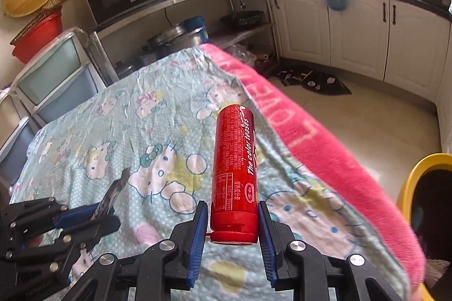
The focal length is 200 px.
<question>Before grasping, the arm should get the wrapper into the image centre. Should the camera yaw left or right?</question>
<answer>left</answer>
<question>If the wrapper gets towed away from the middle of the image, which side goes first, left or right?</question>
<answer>left</answer>
